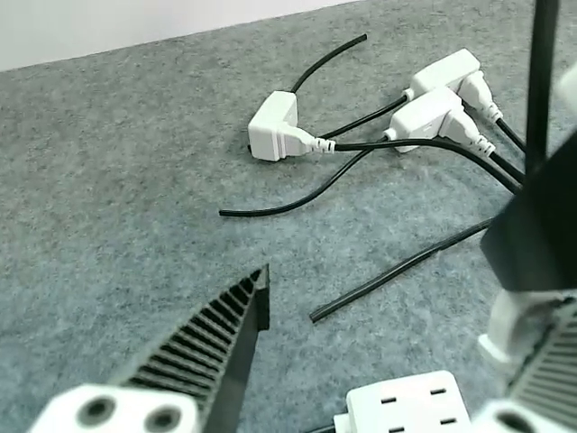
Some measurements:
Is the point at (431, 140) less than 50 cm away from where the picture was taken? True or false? True
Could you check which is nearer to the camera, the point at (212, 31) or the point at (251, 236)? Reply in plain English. The point at (251, 236) sits closer.
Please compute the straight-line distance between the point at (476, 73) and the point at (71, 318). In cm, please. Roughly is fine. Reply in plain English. I'd say 30 cm.
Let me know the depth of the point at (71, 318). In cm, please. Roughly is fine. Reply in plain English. 23 cm or so.
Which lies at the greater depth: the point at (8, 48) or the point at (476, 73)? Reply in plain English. Farther: the point at (8, 48)
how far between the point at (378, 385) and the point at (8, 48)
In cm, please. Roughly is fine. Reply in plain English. Estimated: 44 cm.
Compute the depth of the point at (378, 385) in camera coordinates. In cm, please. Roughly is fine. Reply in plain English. About 18 cm.
